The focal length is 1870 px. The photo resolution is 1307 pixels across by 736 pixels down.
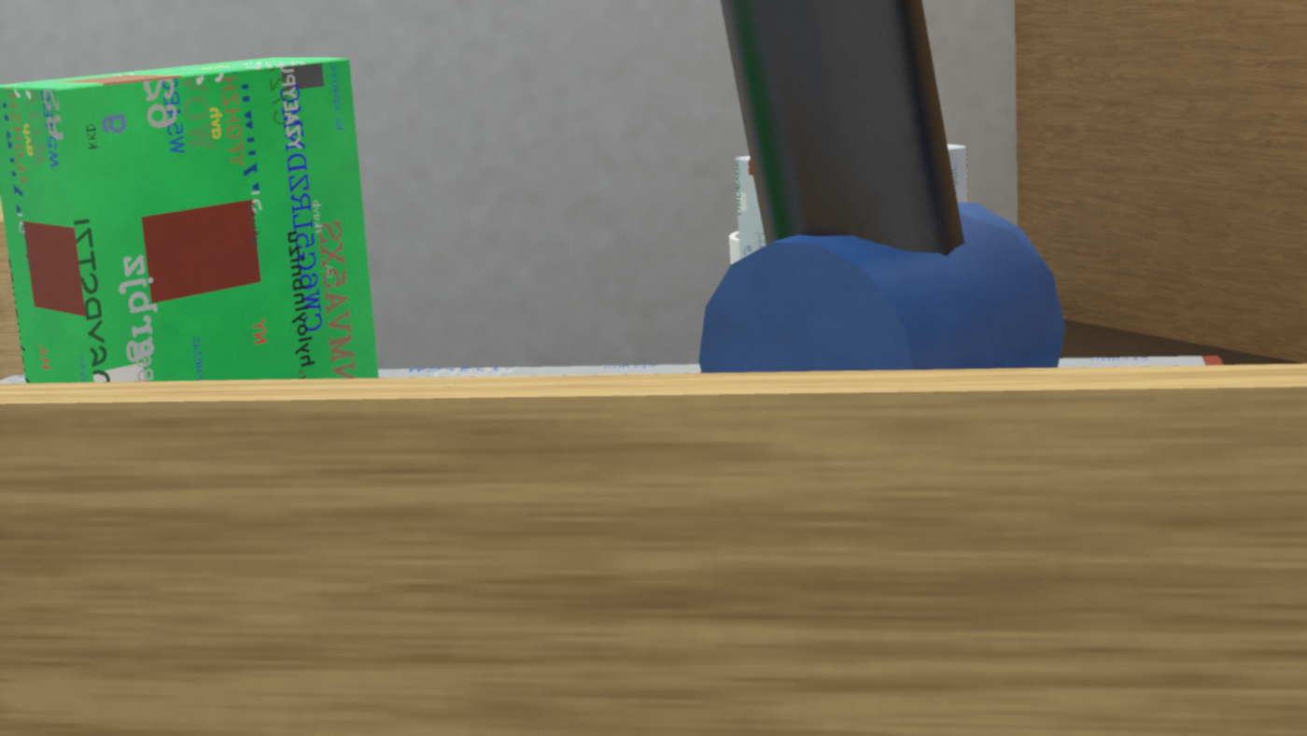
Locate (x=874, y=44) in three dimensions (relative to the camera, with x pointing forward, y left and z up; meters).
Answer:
(0.725, -0.085, 0.125)

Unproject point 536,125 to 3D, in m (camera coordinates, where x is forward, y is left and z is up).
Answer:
(4.244, 0.266, 0.549)

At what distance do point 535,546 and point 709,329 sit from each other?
1.164ft

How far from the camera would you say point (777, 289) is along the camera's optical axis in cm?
73.3

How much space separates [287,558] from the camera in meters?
0.425

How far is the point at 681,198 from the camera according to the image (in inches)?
176.96

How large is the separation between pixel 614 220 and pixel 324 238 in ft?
11.632

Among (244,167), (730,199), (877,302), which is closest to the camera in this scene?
(877,302)

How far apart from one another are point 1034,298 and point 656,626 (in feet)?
1.304

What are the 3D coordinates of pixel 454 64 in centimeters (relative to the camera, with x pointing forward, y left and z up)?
(410.7, 43.7, 66.5)

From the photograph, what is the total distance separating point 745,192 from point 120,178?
329mm

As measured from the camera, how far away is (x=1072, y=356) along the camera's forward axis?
4605mm

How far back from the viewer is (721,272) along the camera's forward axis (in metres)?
4.593

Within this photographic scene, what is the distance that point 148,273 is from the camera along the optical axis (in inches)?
31.62

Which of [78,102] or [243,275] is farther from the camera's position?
[243,275]

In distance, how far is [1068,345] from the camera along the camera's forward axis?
15.511ft

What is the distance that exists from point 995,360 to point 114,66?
324.5 centimetres

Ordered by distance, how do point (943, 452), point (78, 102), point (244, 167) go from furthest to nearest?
point (244, 167) > point (78, 102) > point (943, 452)

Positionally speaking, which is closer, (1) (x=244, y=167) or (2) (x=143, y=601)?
(2) (x=143, y=601)

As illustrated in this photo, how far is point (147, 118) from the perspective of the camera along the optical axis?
2.605 feet

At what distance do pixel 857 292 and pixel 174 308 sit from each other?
305mm

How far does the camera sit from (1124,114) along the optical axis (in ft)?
15.527

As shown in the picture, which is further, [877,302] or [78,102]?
[78,102]
